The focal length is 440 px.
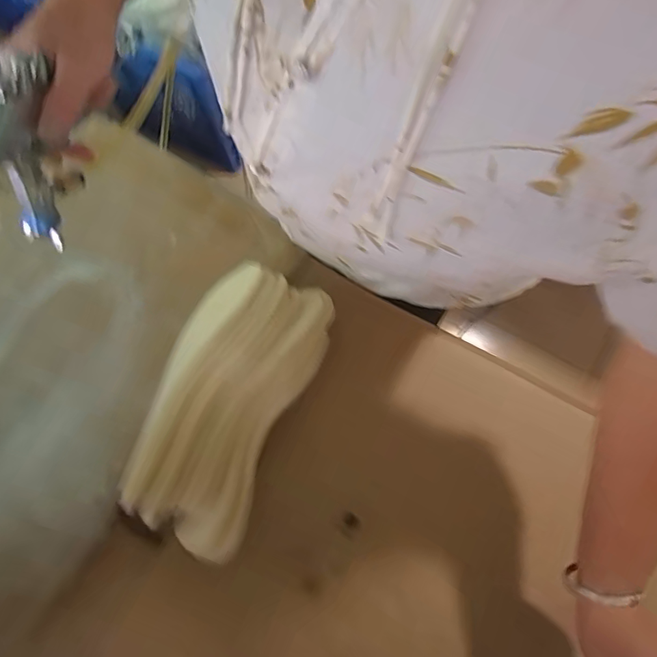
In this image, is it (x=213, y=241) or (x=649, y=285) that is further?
(x=213, y=241)

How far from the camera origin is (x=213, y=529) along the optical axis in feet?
1.483

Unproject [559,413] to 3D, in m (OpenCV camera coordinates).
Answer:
(0.212, 0.078, 0.405)

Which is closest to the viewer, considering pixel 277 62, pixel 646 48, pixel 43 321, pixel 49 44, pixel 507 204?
pixel 646 48

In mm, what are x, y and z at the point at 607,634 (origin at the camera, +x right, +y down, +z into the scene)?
(224, 246, 353)

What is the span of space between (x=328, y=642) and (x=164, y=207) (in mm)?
552

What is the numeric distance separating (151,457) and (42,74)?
1.109 ft

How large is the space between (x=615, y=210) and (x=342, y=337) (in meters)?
0.385

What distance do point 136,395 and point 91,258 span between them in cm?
18.9

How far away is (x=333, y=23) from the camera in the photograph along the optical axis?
8.49 inches

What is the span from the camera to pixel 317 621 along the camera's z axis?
1.526 ft

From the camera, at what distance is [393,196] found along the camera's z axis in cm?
25.0

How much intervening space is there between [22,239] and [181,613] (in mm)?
494

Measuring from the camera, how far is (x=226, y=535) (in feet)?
1.493

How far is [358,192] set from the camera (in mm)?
268

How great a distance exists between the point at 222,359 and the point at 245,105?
0.873ft

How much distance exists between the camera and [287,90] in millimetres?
246

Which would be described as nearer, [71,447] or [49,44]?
[49,44]

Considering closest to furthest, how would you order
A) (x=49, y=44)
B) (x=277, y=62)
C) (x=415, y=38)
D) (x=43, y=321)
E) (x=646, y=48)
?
1. (x=646, y=48)
2. (x=415, y=38)
3. (x=277, y=62)
4. (x=49, y=44)
5. (x=43, y=321)

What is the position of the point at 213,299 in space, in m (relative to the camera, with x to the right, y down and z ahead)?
(-0.142, -0.036, 0.541)

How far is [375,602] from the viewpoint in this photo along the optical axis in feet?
1.498

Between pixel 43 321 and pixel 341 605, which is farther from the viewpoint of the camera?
pixel 43 321

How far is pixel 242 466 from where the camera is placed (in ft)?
1.513
